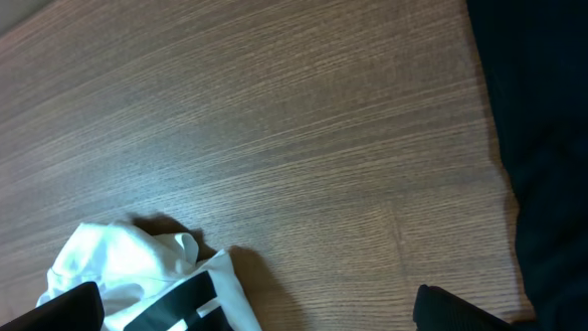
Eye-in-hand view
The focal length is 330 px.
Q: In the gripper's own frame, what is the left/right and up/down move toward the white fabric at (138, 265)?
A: Left by 10.9 cm, then down by 10.9 cm
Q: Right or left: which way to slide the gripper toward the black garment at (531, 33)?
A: Right
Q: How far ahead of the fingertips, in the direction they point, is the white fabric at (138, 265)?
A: 14.8 cm
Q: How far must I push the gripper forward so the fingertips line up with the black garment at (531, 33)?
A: 15.1 cm
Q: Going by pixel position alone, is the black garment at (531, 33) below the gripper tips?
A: No
